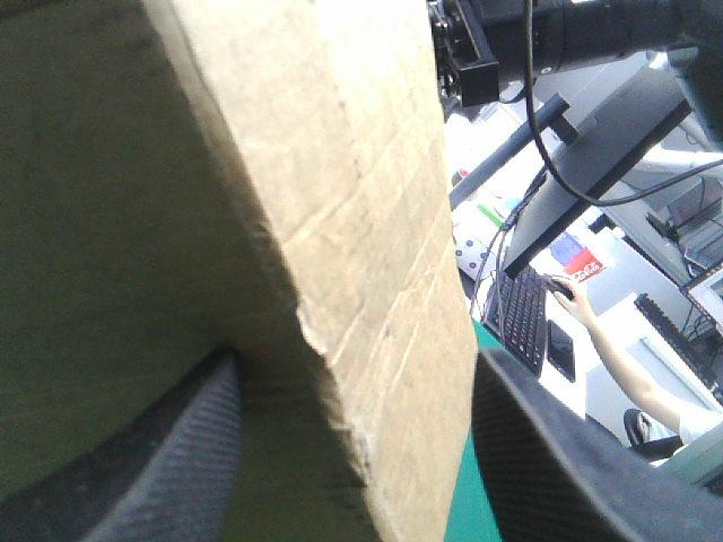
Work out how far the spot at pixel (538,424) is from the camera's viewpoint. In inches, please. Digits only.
3.4
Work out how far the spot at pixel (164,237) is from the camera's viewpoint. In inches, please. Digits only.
4.1
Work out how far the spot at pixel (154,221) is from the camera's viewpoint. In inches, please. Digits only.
4.0
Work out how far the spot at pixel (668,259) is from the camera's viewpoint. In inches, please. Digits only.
96.5
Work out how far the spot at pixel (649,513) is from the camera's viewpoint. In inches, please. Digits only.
2.5
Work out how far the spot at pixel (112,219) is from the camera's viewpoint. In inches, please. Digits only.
4.0
